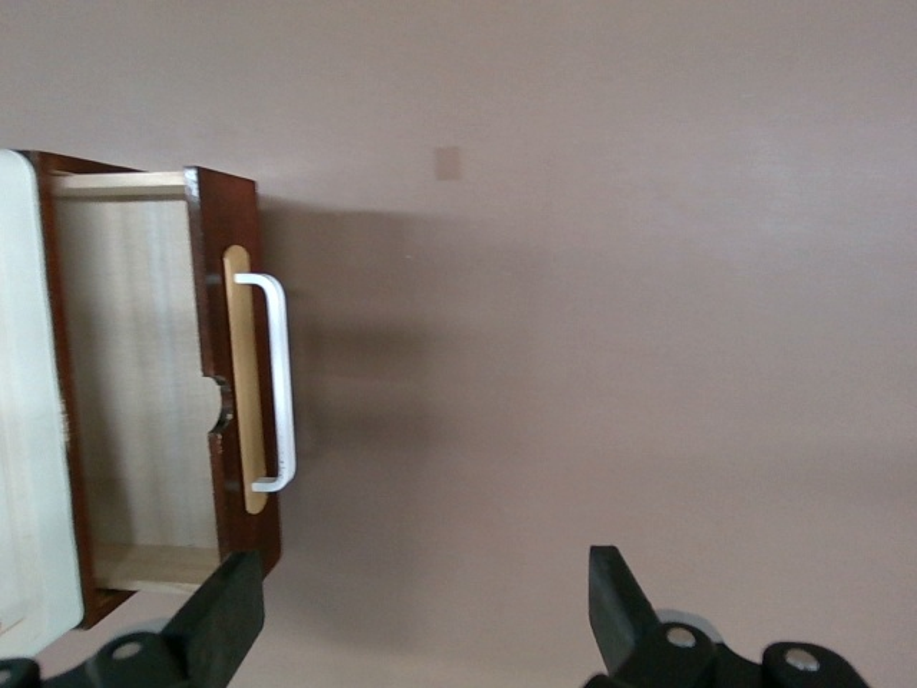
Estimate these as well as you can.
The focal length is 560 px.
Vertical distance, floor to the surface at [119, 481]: 0.147 m.
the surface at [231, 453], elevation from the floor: 0.168 m.
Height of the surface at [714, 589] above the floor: 0.000 m.
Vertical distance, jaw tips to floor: 0.373 m.
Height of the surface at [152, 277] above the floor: 0.131 m.
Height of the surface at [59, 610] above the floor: 0.220 m.
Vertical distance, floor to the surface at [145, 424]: 0.136 m.
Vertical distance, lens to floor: 0.518 m.
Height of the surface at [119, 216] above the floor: 0.139 m.
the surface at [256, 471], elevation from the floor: 0.145 m.
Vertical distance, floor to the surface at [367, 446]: 0.000 m.
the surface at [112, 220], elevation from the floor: 0.142 m.
